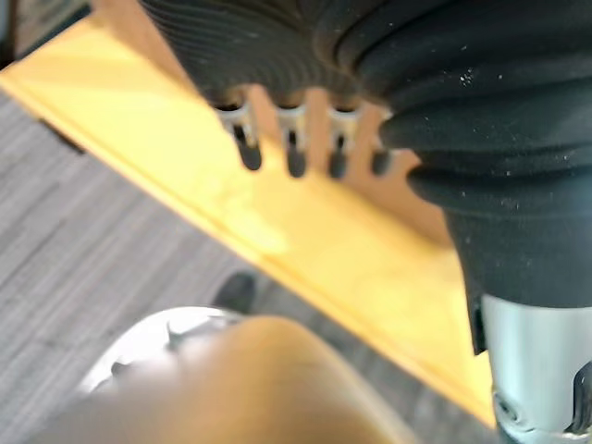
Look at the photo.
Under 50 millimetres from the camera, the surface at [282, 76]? No
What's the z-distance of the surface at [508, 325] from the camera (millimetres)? About 73 millimetres
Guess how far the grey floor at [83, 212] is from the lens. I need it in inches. About 19.7 inches
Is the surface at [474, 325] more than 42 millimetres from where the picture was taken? Yes
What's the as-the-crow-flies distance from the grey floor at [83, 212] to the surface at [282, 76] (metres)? About 0.562 metres
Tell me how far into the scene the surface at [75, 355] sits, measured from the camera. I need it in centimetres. About 45.0 centimetres
